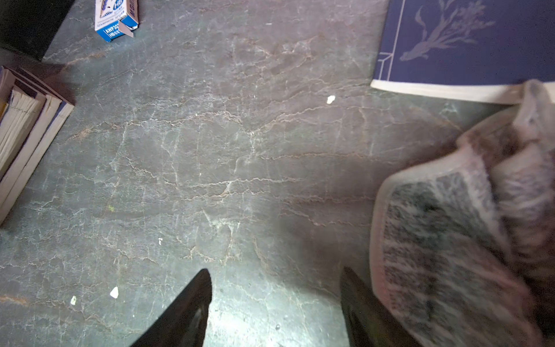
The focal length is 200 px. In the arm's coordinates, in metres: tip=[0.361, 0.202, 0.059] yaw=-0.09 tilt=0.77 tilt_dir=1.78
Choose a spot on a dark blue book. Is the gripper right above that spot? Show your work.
Dark blue book: at (463, 49)
Spot straight below the gripper: (293, 264)
Offset right in the image: about 0.117 m
Offset up in the image: about 0.128 m
Image right, in the arm's axes = (cos(yaw), sin(yaw)) = (cos(-0.09), sin(-0.09)) = (0.996, -0.090)
Image up, in the arm's axes = (-sin(yaw), cos(yaw)) = (0.090, 0.996)
Move = offset right * image right + offset up * image up = 0.117 * (0.996, -0.090) + 0.128 * (0.090, 0.996) = (0.128, 0.117) m
Goal = tip + move = (0.361, 0.202) + (0.128, 0.117) = (0.489, 0.319) m
Length of the move = sqrt(0.128^2 + 0.117^2) = 0.173 m
Lined up (within 0.02 m)? 0.173 >= 0.02, so no
